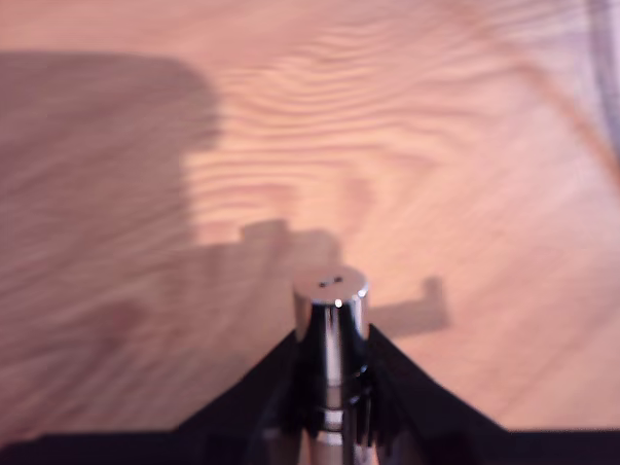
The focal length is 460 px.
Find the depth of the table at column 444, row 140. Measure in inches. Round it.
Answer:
roughly 7 in
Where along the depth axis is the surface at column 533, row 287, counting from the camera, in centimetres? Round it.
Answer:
roughly 19 cm
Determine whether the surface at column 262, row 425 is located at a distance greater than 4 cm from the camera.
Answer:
yep
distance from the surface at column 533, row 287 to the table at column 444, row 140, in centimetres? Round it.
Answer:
roughly 7 cm
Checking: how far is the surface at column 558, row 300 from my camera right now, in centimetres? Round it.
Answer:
roughly 19 cm
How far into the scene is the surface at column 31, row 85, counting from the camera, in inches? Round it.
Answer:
roughly 6 in
